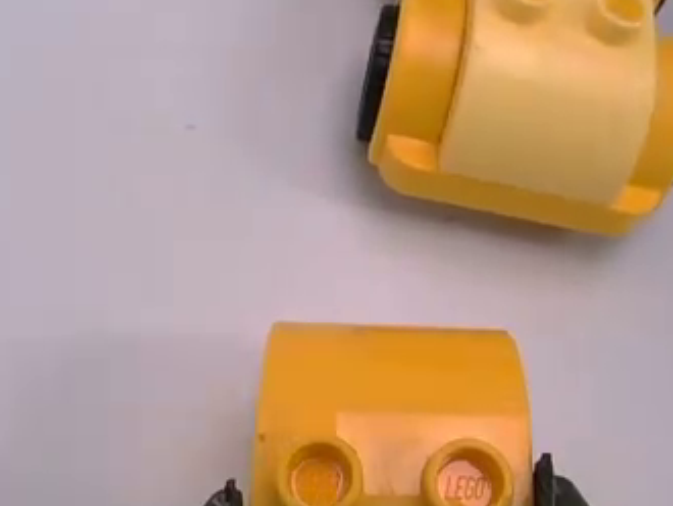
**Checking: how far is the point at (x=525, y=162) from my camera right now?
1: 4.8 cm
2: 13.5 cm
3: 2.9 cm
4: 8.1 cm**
2

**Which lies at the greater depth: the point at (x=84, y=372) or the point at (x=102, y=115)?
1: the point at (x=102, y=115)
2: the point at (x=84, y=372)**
1

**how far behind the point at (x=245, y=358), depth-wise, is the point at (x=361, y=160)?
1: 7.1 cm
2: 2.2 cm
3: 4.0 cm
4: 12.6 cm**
2

